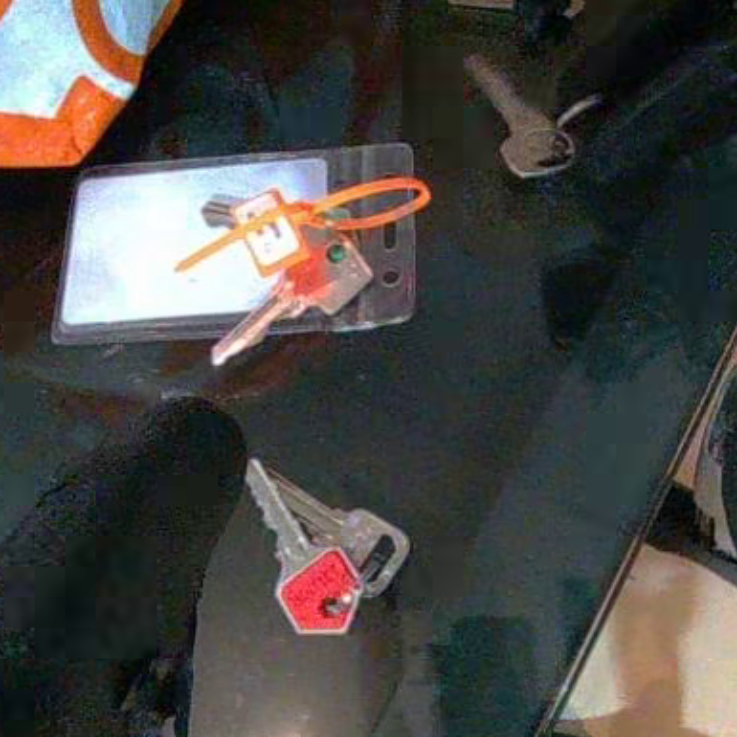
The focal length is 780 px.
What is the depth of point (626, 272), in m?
0.232
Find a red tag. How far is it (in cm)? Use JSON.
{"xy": [318, 598], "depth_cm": 20.4}
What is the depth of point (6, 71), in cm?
21.6
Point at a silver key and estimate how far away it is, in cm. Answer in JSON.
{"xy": [536, 148], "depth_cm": 24.2}
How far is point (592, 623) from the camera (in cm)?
20.8
